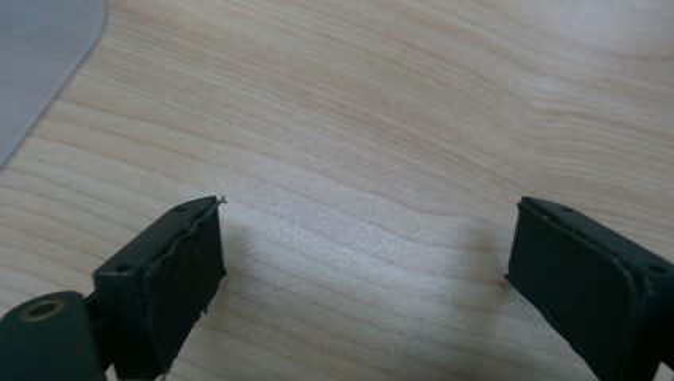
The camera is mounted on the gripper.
The camera is separated from point [348, 226] by 0.108 metres.
As the crow flies, point [484, 196] to point [348, 226] is 0.045 metres.
Seen from the camera, point [161, 92] lies at a depth of 0.121 metres.
From the viewpoint of this photo, point [484, 196] is 0.112 metres away.
